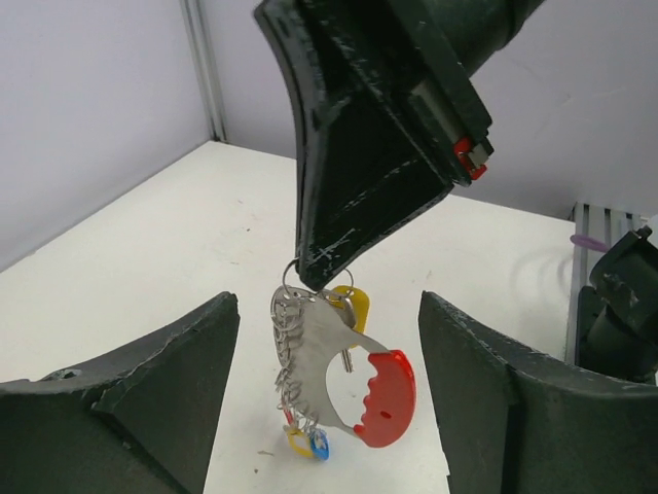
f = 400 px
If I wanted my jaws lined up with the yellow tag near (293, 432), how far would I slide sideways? Left by 3 centimetres.
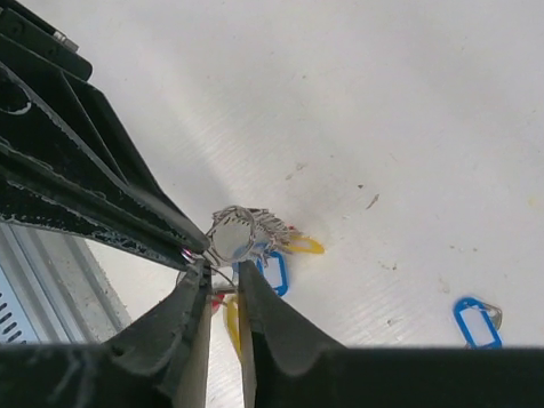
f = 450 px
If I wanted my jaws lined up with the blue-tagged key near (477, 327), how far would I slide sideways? Right by 19 centimetres.
